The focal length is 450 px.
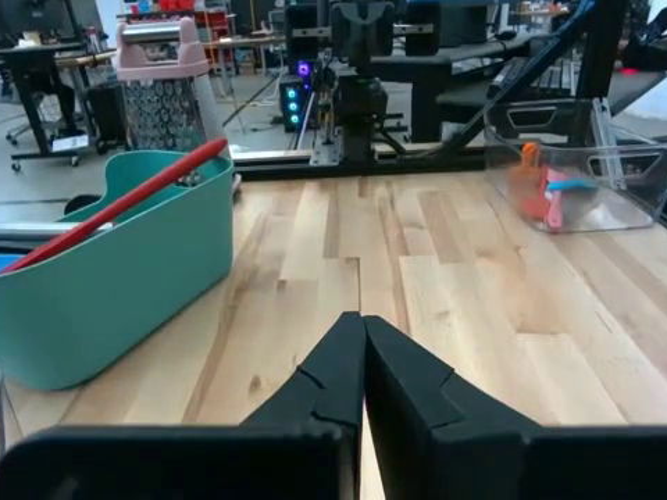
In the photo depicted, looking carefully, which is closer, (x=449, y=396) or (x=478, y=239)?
(x=449, y=396)

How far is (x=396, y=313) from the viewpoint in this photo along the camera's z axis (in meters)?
0.354

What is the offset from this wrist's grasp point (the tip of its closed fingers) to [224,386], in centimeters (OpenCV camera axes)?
(-8.2, 7.4, 19.5)

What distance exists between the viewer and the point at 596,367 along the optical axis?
0.295 metres

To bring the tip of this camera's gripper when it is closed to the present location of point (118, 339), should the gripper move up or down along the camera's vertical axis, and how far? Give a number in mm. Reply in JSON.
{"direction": "down", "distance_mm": 48}

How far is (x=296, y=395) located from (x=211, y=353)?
285 millimetres

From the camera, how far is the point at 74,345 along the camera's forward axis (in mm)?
309

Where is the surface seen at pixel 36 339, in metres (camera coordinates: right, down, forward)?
(-0.201, 0.061, 0.297)

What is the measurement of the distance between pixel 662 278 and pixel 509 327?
14.1cm

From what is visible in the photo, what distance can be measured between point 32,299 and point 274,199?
29.7cm

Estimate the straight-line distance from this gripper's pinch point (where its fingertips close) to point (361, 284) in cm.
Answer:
27.9

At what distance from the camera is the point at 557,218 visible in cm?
44.5

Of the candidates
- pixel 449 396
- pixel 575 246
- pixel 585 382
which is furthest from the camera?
pixel 575 246

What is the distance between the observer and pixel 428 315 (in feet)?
1.143

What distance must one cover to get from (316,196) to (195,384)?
28.5 centimetres

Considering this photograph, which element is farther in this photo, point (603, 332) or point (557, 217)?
point (557, 217)

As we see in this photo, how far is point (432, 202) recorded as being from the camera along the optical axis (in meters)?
0.501

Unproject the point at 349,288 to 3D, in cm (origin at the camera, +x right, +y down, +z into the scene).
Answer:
(1.3, 3.3, 38.6)

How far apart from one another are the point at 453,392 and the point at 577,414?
24.8 centimetres

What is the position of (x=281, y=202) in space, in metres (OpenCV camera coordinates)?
(-0.062, -0.056, 0.531)

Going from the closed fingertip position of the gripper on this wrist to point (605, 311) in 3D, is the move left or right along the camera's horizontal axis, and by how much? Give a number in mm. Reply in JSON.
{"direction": "right", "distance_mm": 195}

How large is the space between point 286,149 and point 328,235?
0.864ft

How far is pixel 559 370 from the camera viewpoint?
11.64 inches

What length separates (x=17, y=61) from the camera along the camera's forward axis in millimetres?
2859

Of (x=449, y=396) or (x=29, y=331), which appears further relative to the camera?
(x=29, y=331)

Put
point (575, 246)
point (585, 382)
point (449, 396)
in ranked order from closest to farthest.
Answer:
point (449, 396)
point (585, 382)
point (575, 246)

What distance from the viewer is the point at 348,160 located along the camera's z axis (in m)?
0.616
